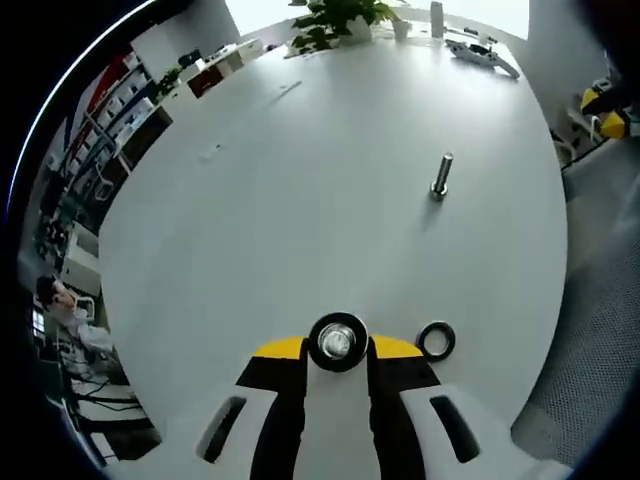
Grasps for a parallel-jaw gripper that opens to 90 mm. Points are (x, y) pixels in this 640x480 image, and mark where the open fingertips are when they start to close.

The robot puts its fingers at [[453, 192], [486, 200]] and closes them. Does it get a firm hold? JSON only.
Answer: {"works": false, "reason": "finger_hits_object"}

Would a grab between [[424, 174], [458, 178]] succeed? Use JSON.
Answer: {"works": true}

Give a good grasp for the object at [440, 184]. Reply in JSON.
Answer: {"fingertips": [[423, 181], [458, 173]]}

